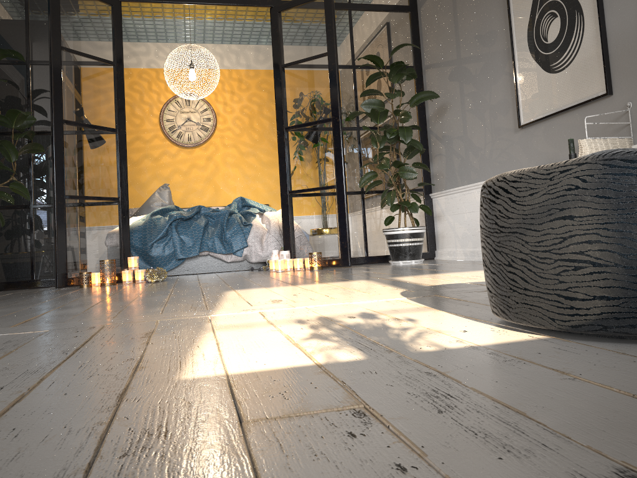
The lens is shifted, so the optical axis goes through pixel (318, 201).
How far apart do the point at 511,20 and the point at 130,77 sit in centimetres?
509

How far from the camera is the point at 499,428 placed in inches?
23.3

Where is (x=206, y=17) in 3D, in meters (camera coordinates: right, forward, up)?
(-1.33, 6.57, 2.19)

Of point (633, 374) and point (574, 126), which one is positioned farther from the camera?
point (574, 126)

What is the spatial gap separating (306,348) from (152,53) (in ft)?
22.5

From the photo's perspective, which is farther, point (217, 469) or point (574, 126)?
point (574, 126)

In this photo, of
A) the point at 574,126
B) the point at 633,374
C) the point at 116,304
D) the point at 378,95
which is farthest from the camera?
the point at 378,95

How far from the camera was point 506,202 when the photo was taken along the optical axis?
1146mm

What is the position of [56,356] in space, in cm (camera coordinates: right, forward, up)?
(-57, 120, -34)

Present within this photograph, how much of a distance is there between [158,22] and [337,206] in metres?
3.71

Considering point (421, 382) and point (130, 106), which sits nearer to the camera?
point (421, 382)

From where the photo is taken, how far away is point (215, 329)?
57.2 inches

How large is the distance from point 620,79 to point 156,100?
18.8 feet

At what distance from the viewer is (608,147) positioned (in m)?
2.69

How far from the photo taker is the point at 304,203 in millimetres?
4635

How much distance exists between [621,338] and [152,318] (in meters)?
1.35

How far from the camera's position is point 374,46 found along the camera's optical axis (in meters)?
5.07

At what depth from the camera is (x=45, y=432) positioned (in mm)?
676

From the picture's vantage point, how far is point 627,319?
94 centimetres

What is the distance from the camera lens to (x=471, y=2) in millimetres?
4233

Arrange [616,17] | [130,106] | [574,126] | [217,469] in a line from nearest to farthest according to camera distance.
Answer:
1. [217,469]
2. [616,17]
3. [574,126]
4. [130,106]

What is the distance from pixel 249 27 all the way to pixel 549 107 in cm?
454

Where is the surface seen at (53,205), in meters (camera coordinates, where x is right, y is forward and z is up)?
(-1.88, 3.91, -0.03)
